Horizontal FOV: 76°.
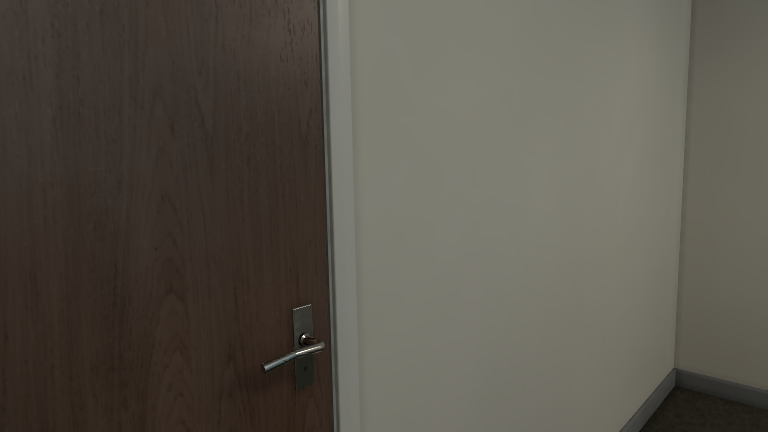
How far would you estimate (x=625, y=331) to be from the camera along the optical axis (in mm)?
2198

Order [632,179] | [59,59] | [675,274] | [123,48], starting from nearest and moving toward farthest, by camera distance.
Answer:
[59,59] → [123,48] → [632,179] → [675,274]

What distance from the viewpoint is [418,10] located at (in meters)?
1.06

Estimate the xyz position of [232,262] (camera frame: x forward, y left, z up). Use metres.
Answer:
(0.779, 0.238, -0.073)

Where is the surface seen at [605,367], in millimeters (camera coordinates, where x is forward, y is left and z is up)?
(2041, -911, -623)

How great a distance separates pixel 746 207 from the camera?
101.01 inches

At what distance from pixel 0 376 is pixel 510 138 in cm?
119.1

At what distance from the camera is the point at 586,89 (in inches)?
67.70

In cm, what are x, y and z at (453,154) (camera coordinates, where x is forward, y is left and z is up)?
(118.1, -16.5, 14.6)

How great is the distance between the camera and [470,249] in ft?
4.13

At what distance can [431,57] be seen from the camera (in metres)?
1.10

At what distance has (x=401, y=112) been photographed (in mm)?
1038

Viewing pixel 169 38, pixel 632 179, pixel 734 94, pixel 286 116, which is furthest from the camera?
pixel 734 94

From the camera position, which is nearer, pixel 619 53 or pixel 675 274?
pixel 619 53

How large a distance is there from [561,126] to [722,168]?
1592 mm

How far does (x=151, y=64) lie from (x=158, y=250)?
0.834 feet

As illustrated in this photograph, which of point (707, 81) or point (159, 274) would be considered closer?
point (159, 274)

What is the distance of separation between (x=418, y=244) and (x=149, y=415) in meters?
0.62

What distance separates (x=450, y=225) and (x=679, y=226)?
216.5 cm

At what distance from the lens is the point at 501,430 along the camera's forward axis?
4.719 ft

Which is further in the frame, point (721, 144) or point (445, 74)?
point (721, 144)

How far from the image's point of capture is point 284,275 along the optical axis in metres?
0.85

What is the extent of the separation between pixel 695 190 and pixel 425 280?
2.27 m
